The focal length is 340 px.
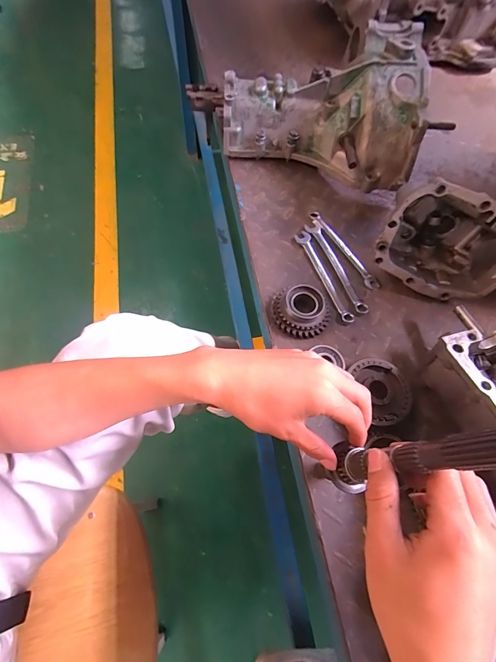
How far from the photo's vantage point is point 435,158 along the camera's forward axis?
23.50 inches

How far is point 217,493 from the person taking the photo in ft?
3.010

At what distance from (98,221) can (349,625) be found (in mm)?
1429

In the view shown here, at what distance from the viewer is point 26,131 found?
1.679m

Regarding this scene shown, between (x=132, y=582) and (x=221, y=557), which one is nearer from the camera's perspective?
(x=132, y=582)

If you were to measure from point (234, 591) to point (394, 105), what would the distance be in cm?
107.2

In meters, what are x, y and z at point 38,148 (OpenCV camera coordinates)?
(-0.983, -0.855, 1.595)

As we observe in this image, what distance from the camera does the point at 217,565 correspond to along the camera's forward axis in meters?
0.887

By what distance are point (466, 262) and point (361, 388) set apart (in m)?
0.333

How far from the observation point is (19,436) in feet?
1.011

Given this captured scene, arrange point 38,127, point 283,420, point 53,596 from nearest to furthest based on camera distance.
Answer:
1. point 283,420
2. point 53,596
3. point 38,127

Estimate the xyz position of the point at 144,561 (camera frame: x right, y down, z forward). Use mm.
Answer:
(-164, 365, 539)

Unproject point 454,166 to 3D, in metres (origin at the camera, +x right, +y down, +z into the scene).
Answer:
(0.367, -0.292, 0.604)

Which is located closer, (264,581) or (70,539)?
(70,539)

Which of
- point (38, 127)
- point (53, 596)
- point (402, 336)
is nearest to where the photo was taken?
point (402, 336)

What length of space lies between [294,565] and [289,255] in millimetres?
603

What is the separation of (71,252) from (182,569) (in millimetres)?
1123

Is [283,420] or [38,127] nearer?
[283,420]

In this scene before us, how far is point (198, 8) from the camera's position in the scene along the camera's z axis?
0.807 meters

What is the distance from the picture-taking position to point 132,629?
49.6 cm

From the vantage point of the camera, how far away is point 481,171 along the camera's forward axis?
1.975 ft

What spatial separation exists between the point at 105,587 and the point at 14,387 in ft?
1.297

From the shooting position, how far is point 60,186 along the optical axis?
146.9 centimetres
